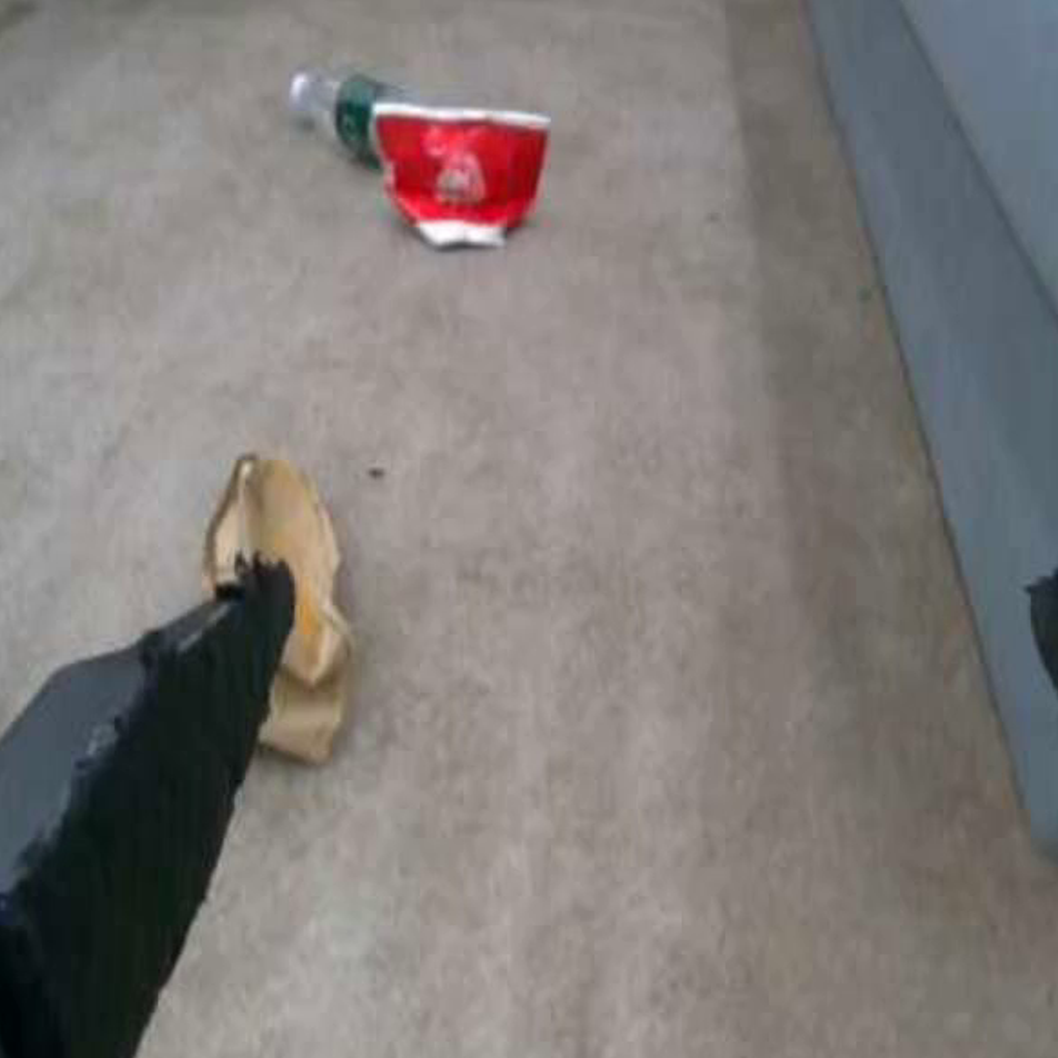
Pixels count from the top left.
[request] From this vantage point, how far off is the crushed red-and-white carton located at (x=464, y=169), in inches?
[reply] 33.8 in
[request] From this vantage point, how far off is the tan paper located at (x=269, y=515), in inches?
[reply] 22.0 in
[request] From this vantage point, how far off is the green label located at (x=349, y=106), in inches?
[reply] 36.7 in
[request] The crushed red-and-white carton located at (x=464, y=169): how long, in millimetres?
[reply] 149 mm
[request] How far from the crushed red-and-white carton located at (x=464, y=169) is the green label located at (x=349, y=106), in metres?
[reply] 0.169 m
